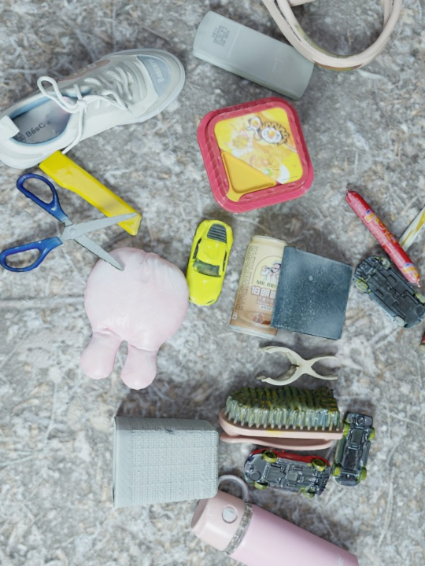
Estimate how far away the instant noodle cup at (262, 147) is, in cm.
83.3
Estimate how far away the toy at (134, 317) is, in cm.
83.6
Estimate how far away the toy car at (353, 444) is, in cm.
88.6
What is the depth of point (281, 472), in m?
0.85
